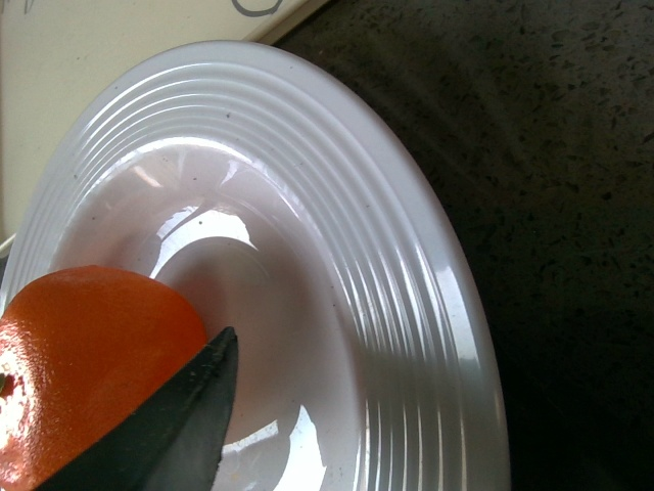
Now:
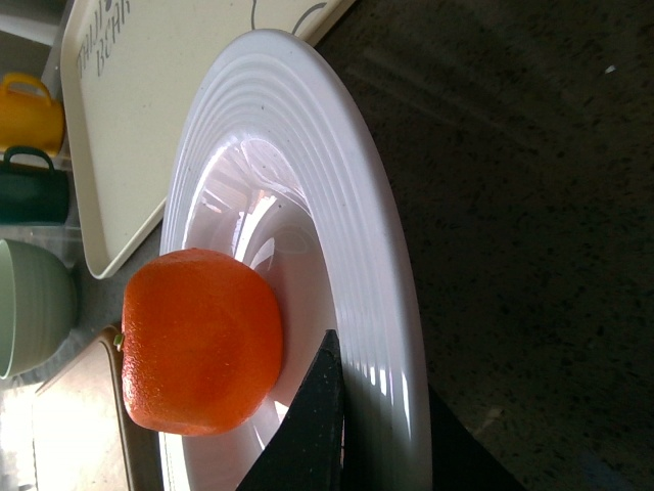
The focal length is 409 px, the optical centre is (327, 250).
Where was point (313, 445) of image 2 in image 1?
on the gripper
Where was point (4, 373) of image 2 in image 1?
out of view
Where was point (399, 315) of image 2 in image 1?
moved
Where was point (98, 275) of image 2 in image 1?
out of view
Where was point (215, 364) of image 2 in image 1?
hidden
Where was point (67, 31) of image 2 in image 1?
out of view
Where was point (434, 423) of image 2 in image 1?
on the gripper
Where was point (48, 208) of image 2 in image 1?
out of view
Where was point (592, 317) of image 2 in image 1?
out of view
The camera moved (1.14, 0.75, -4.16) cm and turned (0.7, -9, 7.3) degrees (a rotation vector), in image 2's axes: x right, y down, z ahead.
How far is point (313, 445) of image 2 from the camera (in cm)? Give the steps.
Match in image 1: it moves with the camera, so can't triangulate
Depth ≈ 6.3 cm
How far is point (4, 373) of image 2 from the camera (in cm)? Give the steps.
Match in image 1: out of view, so can't triangulate
Depth ≈ 40.9 cm
